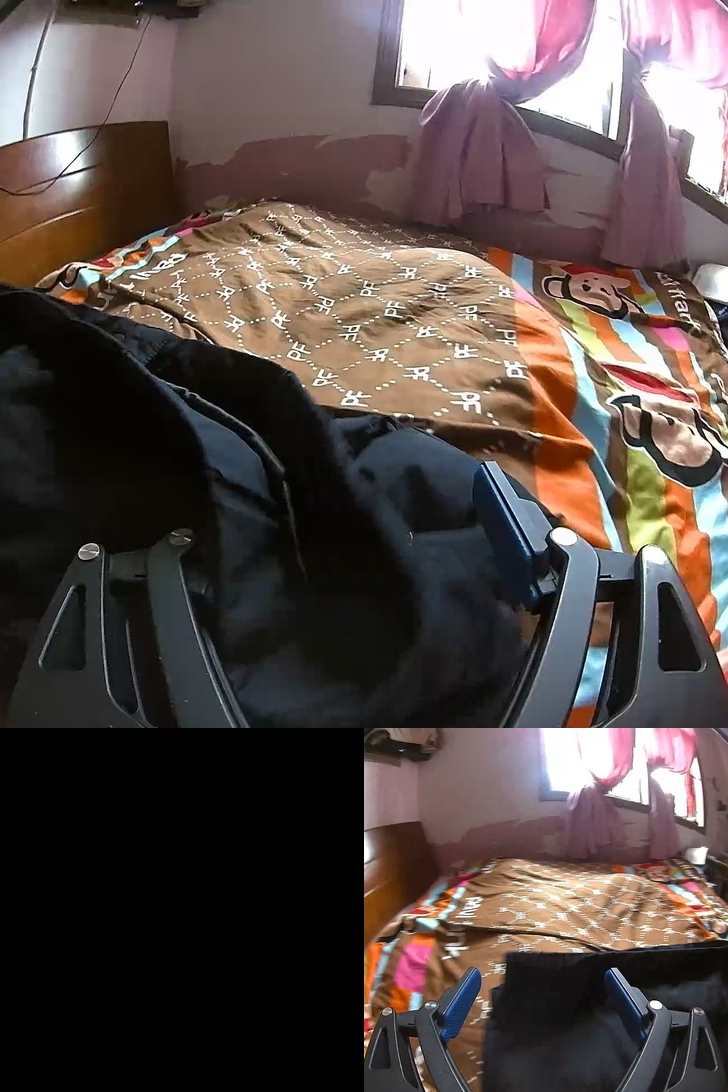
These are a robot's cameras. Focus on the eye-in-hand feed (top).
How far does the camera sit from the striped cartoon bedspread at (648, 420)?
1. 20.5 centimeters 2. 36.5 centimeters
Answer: 2.
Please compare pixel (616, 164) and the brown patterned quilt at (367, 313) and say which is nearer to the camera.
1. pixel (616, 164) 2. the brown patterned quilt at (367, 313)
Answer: 2.
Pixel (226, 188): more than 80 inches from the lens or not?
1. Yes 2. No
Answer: 2.
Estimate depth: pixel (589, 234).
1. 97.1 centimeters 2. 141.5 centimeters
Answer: 1.
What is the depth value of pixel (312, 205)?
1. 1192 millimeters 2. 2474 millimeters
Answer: 1.
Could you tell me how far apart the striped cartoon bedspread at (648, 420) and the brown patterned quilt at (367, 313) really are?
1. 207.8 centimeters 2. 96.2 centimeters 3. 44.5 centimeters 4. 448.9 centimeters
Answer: 3.
